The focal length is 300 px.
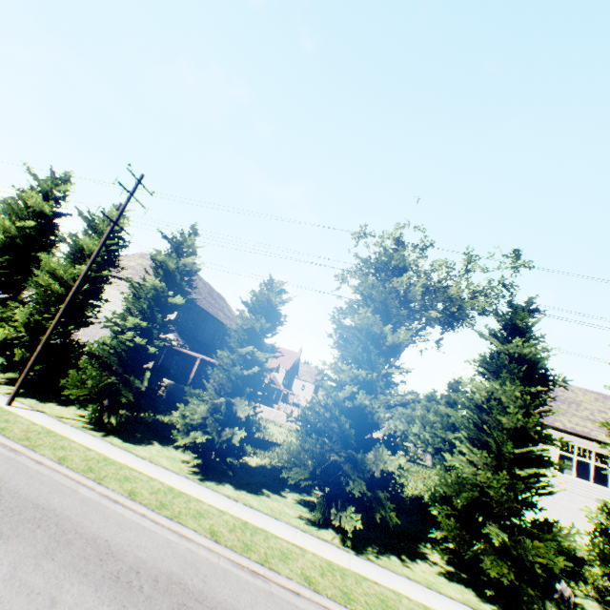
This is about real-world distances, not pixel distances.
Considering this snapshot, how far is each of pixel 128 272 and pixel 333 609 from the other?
87.4 feet

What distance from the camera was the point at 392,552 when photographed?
36.6 ft

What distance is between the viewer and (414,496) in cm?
1761

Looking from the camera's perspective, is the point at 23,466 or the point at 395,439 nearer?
the point at 23,466

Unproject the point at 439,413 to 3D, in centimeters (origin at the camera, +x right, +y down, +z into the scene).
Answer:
(2089, 1676, 4725)

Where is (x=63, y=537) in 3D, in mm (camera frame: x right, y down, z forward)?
(-4914, 4720, 6203)

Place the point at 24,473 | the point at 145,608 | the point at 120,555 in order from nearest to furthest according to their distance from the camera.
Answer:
the point at 145,608, the point at 120,555, the point at 24,473

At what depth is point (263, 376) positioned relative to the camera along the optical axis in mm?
13945

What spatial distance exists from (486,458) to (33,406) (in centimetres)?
1854

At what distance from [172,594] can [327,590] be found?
12.1 feet

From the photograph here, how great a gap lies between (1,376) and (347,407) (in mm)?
18052

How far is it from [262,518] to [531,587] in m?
8.51

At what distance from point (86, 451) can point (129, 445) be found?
2.49m

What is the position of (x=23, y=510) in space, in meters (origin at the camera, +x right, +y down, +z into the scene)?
(-6.09, 4.44, 6.59)

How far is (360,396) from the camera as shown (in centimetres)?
1080

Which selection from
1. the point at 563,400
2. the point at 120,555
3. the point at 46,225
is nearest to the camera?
the point at 120,555

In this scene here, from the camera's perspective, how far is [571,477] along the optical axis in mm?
18531

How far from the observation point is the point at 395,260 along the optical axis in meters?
13.9

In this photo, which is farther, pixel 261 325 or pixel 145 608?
pixel 261 325

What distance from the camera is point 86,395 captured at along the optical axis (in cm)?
1323

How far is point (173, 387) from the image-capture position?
2111 cm

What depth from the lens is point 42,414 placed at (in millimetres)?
12797

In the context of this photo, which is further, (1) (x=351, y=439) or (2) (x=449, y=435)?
(2) (x=449, y=435)
